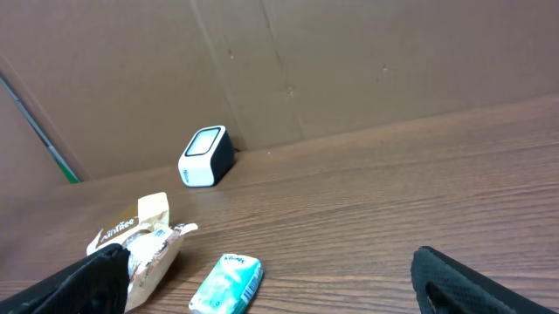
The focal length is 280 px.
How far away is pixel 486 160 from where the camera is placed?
0.391 m

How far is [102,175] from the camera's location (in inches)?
37.95

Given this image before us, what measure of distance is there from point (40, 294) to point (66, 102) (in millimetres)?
983

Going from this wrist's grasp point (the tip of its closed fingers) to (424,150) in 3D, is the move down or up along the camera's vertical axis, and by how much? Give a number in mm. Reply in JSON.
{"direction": "up", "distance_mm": 44}

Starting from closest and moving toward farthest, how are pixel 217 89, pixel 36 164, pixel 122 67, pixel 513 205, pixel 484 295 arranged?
pixel 484 295 → pixel 513 205 → pixel 217 89 → pixel 122 67 → pixel 36 164

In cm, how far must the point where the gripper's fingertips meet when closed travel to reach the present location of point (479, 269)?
26.0

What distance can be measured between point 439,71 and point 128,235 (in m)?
0.590

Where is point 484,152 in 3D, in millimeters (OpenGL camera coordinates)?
(303, 5, -410)

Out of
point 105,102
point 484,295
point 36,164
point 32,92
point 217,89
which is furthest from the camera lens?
point 36,164

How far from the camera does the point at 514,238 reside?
0.276m

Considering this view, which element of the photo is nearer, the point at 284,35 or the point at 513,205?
the point at 513,205

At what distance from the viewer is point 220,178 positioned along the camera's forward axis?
60.7 cm

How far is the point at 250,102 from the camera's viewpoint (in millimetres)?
651

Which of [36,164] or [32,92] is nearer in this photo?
[32,92]

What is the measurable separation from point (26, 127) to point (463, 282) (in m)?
1.260

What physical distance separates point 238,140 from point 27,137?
2.580 feet

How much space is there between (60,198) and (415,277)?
40.74 inches

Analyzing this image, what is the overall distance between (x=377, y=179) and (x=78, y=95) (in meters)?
0.842

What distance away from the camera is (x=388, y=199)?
38.5 cm

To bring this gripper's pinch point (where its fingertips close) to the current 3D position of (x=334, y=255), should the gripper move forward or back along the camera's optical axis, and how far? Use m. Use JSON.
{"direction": "forward", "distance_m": 0.234}

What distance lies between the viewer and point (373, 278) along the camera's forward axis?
0.936 ft

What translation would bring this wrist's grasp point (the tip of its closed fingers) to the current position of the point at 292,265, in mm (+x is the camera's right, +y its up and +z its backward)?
(18, -95, -240)

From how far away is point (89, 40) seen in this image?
69.8 cm

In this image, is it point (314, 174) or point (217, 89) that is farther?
point (217, 89)

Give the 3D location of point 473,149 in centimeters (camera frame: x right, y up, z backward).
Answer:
(29.8, 0.9, -42.5)

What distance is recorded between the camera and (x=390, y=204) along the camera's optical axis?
0.374 metres

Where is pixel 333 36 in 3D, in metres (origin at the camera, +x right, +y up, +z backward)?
(0.107, 0.228, -0.537)
